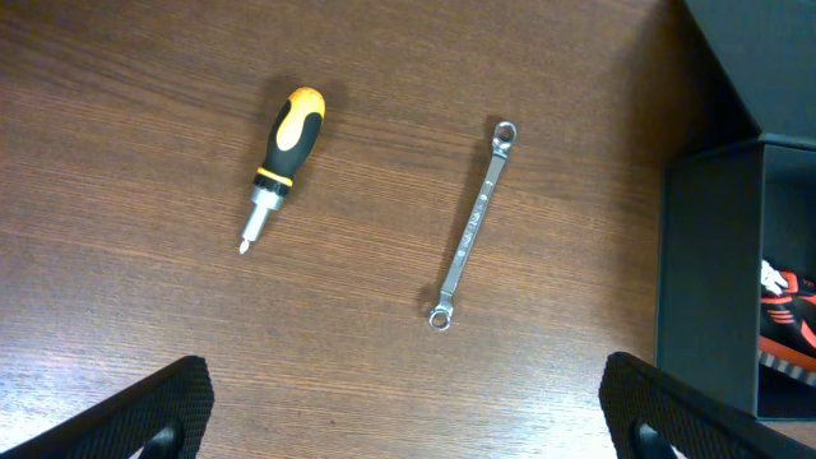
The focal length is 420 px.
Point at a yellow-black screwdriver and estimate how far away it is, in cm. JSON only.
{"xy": [296, 128], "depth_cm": 26.9}
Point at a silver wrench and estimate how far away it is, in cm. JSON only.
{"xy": [505, 133], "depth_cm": 32.6}
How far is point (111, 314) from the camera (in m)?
0.274
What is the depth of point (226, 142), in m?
0.291
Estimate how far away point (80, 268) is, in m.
0.272
